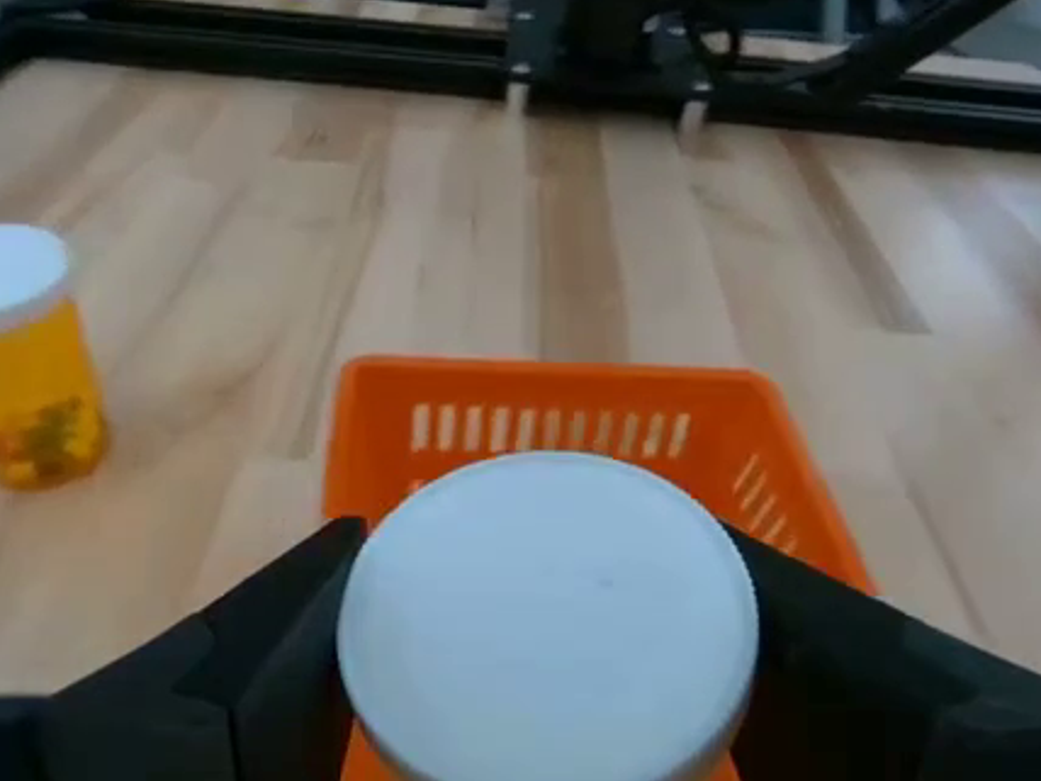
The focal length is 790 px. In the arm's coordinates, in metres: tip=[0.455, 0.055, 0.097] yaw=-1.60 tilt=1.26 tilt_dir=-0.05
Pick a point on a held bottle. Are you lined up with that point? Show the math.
Held bottle: at (550, 643)
Where the gripper would land if lowered straight down: (535, 555)
Error right in the picture ≈ -0.002 m
Error up in the picture ≈ -0.025 m
Picture right, in the arm's axes = (cos(yaw), sin(yaw)) = (cos(-1.60), sin(-1.60)) = (-0.029, -1.000)
Picture up, in the arm's axes = (-sin(yaw), cos(yaw)) = (1.000, -0.029)
Move = error right · picture right + error up · picture up = -0.002 · (-0.029, -1.000) + (-0.025) · (1.000, -0.029) = (-0.025, 0.003) m
New position = tip + move = (0.455, 0.055) + (-0.025, 0.003) = (0.430, 0.058) m
Distance to move = √((-0.025)² + 0.003²) = 0.025 m
Lined up (within 0.02 m)? 0.025 ≥ 0.02, so no
